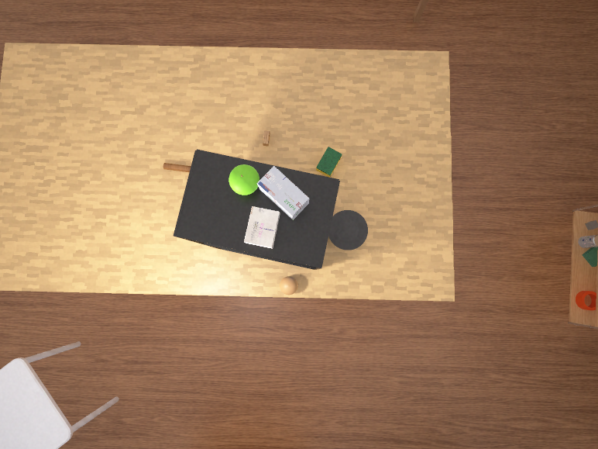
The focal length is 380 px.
The estimated distance from the sponge located at 328,161 to the ball located at 288,285 is 48 centimeters.
Measured from the camera, the ball located at 288,285 is 135 centimeters away.
The box located at 262,227 is at a depth of 90 centimeters.
From where the picture was taken, the sponge located at 328,161 is about 144 centimeters away.
Measured from the camera, the surface at 253,246 is 92 centimeters away.
